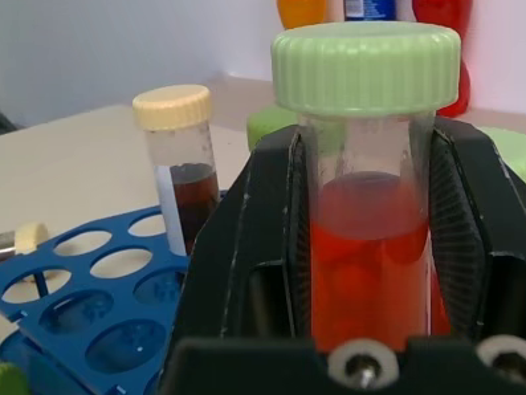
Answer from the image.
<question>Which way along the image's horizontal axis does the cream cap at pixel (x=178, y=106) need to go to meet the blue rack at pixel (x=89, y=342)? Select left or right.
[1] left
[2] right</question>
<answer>[1] left</answer>
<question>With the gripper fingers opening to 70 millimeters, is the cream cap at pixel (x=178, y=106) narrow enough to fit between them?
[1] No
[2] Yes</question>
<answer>[2] Yes</answer>
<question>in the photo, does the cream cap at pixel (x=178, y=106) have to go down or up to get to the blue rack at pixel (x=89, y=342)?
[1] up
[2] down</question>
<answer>[2] down</answer>
